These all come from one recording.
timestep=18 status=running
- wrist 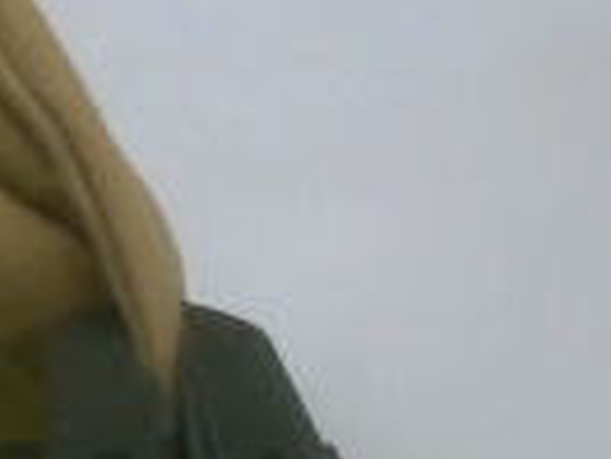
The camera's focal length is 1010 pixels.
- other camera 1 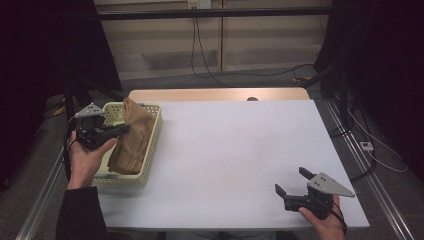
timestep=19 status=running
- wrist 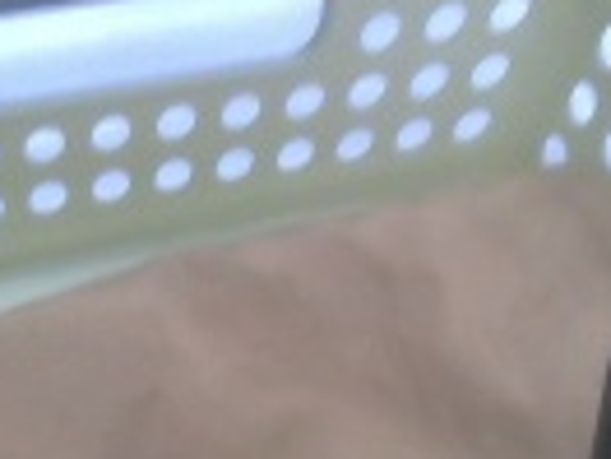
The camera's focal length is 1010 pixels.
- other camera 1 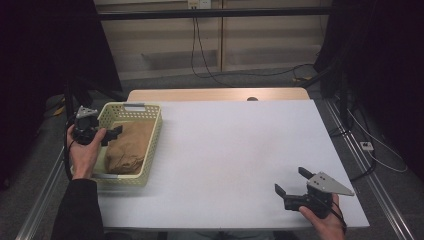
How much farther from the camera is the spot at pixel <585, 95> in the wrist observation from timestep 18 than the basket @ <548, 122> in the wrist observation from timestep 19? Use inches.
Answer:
7.0 inches
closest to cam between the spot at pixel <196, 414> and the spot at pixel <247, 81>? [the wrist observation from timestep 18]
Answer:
the spot at pixel <196, 414>
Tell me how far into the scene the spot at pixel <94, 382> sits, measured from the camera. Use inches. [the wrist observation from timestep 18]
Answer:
3.6 inches
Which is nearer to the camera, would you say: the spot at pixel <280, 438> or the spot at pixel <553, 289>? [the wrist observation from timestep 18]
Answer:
the spot at pixel <280, 438>
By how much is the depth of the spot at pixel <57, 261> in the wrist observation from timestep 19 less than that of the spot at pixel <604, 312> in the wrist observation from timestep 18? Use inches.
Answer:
4.8 inches
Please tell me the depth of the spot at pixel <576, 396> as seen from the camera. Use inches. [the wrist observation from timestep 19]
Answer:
8.0 inches
